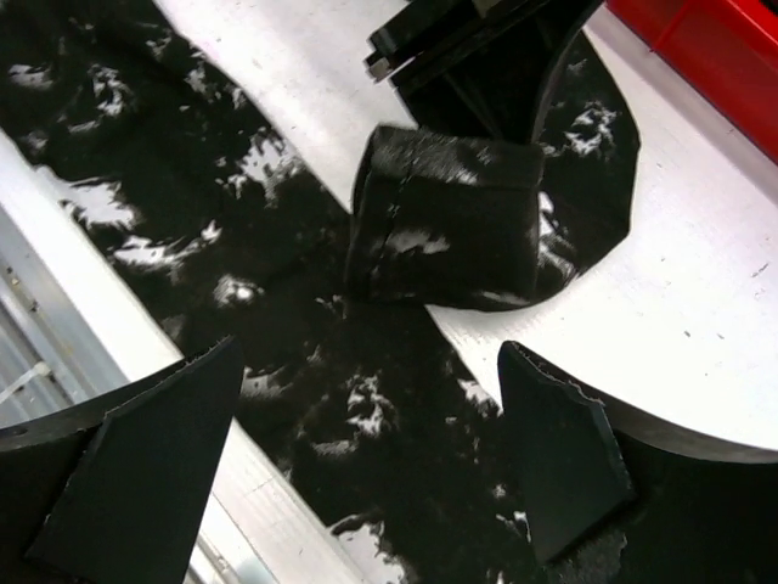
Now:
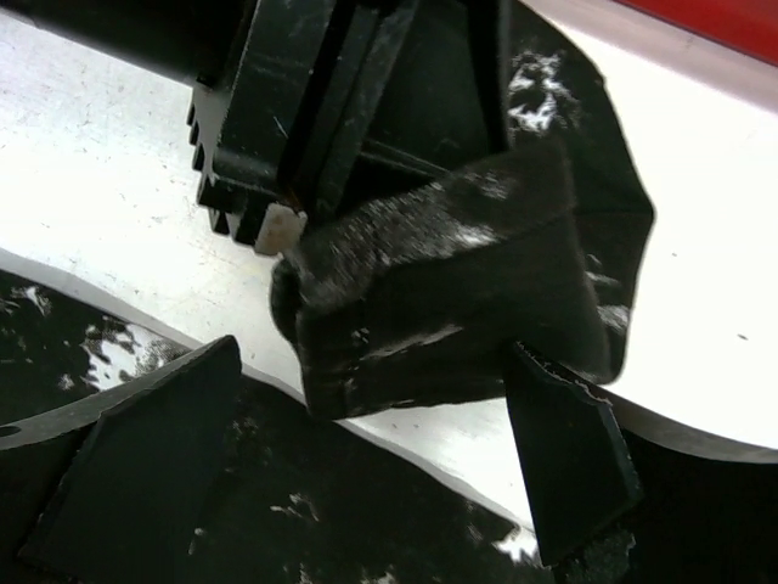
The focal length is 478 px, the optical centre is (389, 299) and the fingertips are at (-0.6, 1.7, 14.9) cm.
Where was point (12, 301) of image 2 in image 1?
[220, 93]
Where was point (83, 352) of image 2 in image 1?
[248, 142]
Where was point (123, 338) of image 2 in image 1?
[278, 145]
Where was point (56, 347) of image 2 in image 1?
[229, 135]
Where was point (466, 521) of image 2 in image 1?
[445, 358]
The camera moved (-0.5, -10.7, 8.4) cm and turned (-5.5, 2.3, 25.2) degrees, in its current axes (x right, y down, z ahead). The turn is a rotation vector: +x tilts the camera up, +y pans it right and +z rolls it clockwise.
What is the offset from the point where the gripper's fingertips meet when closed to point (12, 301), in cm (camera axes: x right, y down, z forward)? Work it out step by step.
Match in image 1: (220, 93)
Lens distortion: small
Corrected for the turn = (220, 93) rotated by (5.5, -2.3, -25.2) degrees = (105, 136)
Disparity in y = 136 - 301 = -165 px
Pixels from centre = 136 - 299 = -163 px
Depth = (focal length * move down - pixels from centre * move ahead) / disparity = (478 * (-10.7) - (-163) * 8.4) / (-165) = (-5114.6 - (-1369.2)) / (-165) = -3745.4 / (-165) = 22.7 cm
Right of the camera ≈ -18.2 cm
Down from the camera ≈ 0.1 cm
Offset = (right, down, depth) - fingertips = (-18.2, 0.1, 22.7) - (-0.6, 1.7, 14.9) = (-17.6, -1.6, 7.8) cm
Between the fingers? no
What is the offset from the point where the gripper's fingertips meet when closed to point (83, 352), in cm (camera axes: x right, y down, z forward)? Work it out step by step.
Match in image 1: (248, 142)
Lens distortion: small
Corrected for the turn = (248, 142) rotated by (5.5, -2.3, -25.2) degrees = (156, 172)
Disparity in y = 172 - 352 = -180 px
Pixels from centre = 172 - 299 = -127 px
Depth = (focal length * move down - pixels from centre * move ahead) / disparity = (478 * (-10.7) - (-127) * 8.4) / (-180) = (-5114.6 - (-1066.8)) / (-180) = -4047.8 / (-180) = 22.5 cm
Right of the camera ≈ -14.7 cm
Down from the camera ≈ 2.5 cm
Offset = (right, down, depth) - fingertips = (-14.7, 2.5, 22.5) - (-0.6, 1.7, 14.9) = (-14.1, 0.8, 7.6) cm
Between the fingers? no
